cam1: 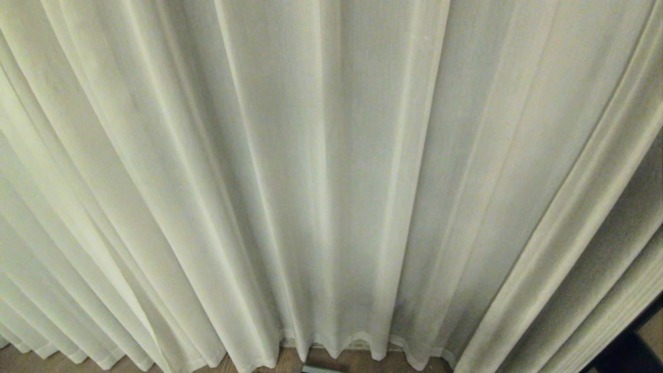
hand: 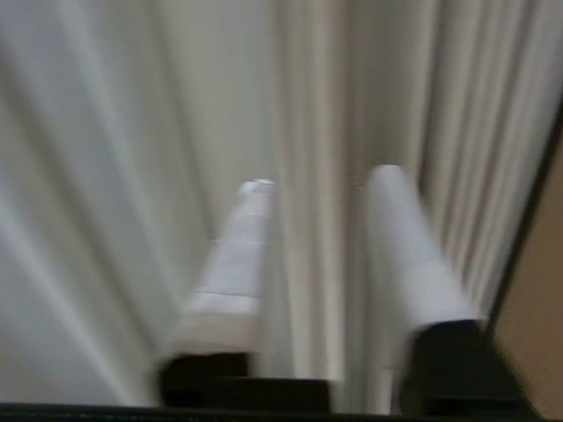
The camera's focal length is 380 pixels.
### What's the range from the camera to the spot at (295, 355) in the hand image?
71.6 cm

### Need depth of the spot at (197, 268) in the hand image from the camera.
60.9 cm

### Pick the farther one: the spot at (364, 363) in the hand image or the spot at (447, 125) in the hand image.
The spot at (364, 363) in the hand image

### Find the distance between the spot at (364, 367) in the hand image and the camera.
73.7 cm

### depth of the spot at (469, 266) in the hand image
64.1 cm

